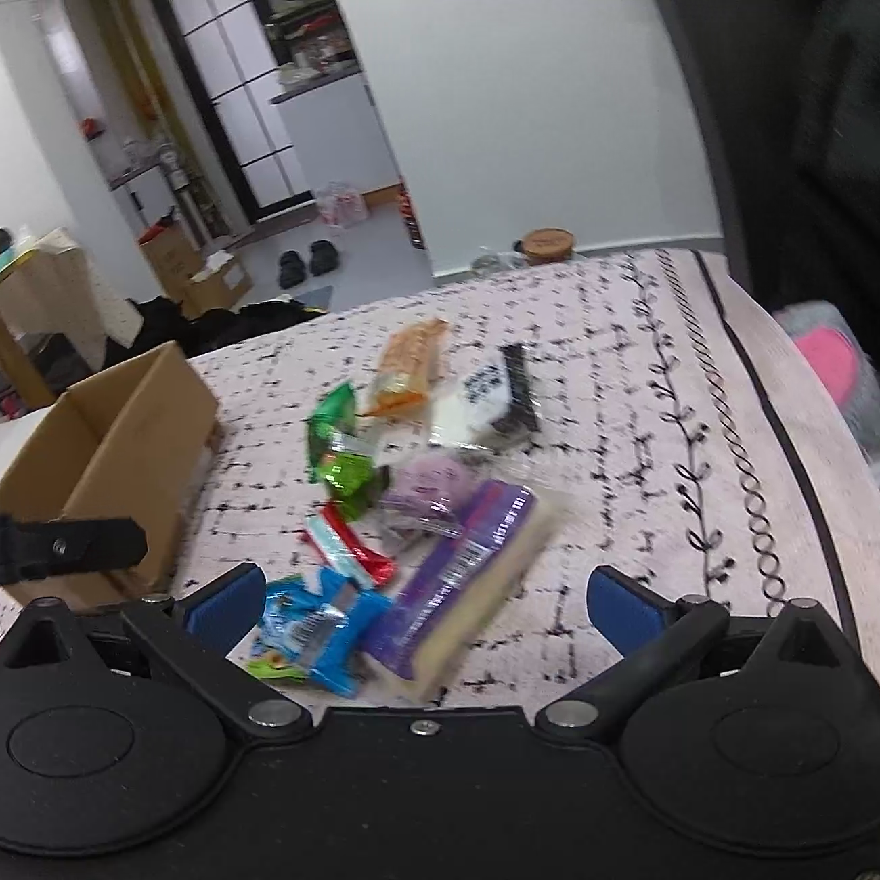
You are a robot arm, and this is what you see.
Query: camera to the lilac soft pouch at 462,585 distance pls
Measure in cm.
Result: 20.8 cm
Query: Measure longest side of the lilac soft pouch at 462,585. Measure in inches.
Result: 4.1 in
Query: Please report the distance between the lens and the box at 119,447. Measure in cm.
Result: 28.3 cm
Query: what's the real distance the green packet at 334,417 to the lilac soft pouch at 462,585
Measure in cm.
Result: 14.2 cm
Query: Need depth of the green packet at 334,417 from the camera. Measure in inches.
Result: 12.0 in
